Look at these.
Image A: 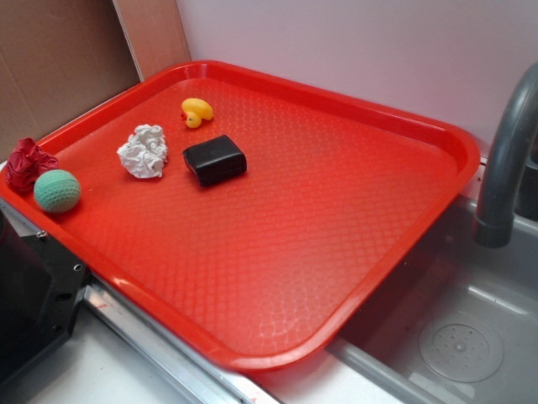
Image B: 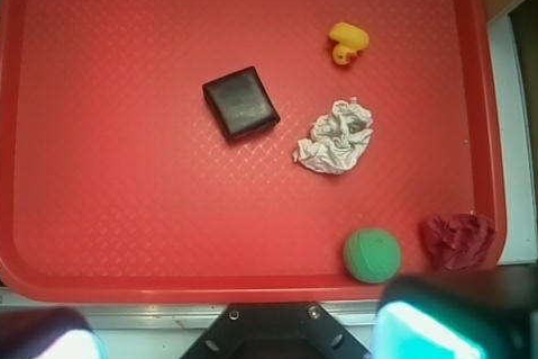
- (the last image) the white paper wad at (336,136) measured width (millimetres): 66
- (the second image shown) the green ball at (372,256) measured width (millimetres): 45
